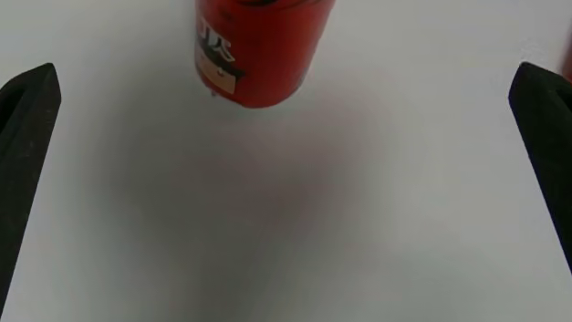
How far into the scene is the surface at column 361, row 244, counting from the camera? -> About 28.2cm.
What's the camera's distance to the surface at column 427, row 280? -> About 28.1cm.
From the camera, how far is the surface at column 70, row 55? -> About 28.8cm.
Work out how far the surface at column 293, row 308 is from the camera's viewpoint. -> About 26.9cm.
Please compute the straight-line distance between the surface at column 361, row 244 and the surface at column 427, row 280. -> About 3.3cm.
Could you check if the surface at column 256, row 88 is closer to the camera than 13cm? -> No.
